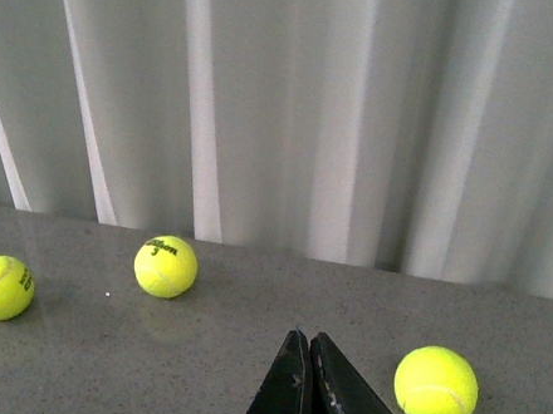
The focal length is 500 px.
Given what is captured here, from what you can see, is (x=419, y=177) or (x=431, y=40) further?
(x=419, y=177)

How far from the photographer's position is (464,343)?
527mm

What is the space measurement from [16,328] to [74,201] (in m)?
0.25

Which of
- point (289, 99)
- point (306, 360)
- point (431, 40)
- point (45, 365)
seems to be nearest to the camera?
point (306, 360)

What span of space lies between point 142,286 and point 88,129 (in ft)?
0.70

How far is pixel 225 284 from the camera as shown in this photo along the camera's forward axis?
0.60 m

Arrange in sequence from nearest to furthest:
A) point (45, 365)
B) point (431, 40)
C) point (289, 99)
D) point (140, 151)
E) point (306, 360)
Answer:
point (306, 360) < point (45, 365) < point (431, 40) < point (289, 99) < point (140, 151)

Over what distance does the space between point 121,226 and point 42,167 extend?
0.14 meters

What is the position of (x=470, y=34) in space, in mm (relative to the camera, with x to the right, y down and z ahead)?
(187, -166, 497)

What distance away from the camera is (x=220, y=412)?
433mm

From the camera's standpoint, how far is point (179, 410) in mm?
432

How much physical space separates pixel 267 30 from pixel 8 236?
43.8 centimetres

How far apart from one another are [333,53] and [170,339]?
0.34 meters

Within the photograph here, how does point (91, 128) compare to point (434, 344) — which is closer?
point (434, 344)

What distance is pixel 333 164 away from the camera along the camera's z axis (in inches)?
23.16

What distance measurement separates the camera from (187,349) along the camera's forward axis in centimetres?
49.8

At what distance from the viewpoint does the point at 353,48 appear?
514mm

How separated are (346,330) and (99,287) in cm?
28.9

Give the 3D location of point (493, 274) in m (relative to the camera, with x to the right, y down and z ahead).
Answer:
(0.272, 0.085, 0.634)

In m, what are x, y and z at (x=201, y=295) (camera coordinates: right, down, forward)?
(-0.087, 0.103, 0.576)

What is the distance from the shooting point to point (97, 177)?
2.169 ft

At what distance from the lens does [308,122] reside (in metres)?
0.59
